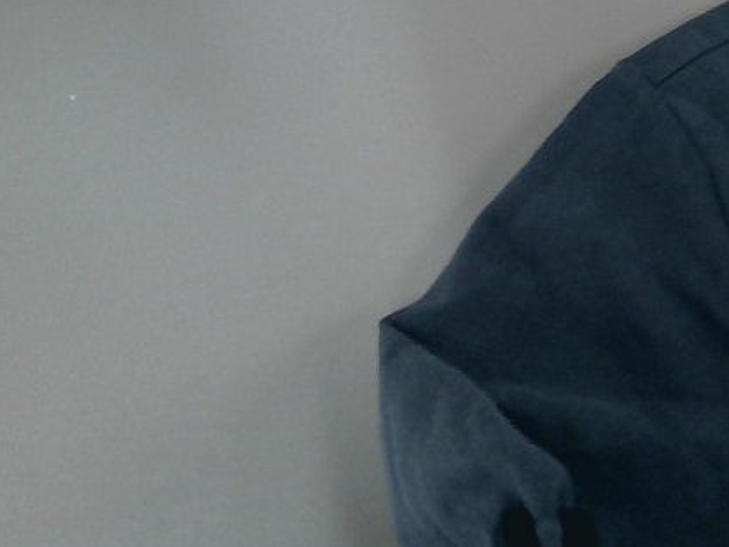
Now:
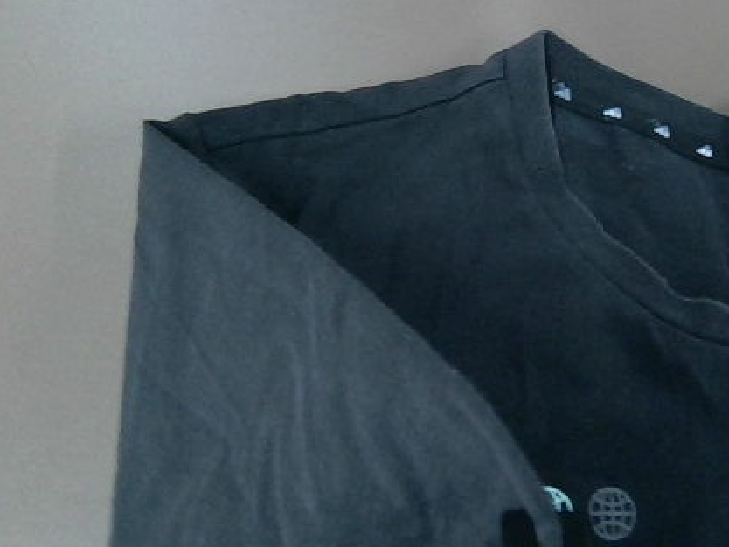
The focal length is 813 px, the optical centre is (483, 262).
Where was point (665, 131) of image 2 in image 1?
out of view
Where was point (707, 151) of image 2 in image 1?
out of view
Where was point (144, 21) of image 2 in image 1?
out of view
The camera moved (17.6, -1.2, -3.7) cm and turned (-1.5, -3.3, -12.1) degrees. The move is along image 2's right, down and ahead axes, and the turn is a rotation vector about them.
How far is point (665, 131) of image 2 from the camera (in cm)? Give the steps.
Match in image 1: out of view, so can't triangulate
Depth ≈ 30.3 cm
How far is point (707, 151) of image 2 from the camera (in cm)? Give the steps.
Match in image 1: out of view, so can't triangulate
Depth ≈ 30.6 cm
